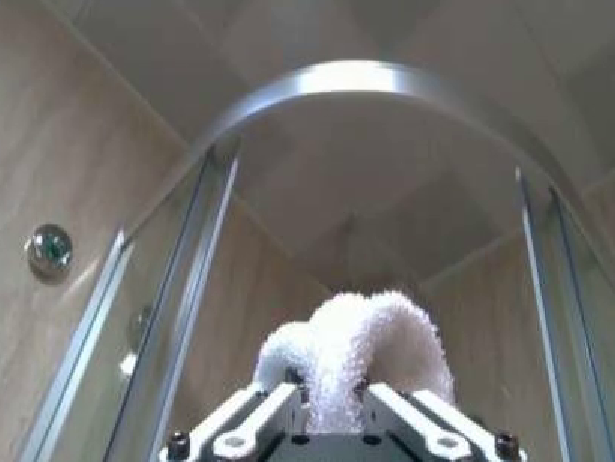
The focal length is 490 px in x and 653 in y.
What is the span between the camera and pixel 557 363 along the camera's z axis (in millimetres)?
695

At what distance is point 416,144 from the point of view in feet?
4.28

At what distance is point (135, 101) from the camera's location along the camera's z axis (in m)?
1.40

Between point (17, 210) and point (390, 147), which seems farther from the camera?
point (390, 147)

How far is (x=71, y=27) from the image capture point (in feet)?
4.28

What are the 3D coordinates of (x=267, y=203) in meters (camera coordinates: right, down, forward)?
(-0.121, -0.066, 1.498)

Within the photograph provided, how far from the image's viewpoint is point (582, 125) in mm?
1211

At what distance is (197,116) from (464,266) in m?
0.89

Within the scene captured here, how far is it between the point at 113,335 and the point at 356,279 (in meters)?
0.81

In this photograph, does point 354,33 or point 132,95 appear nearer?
point 354,33

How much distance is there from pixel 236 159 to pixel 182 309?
0.926ft

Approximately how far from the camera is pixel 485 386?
1.30 m

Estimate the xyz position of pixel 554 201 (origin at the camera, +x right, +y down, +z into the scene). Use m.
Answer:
(0.443, -0.040, 0.872)

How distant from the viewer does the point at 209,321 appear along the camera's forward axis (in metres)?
1.34

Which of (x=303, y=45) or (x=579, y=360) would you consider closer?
(x=579, y=360)

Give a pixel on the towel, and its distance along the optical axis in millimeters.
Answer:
(348, 339), 183 millimeters

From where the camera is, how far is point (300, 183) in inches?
56.45

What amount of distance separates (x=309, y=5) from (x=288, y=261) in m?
0.68
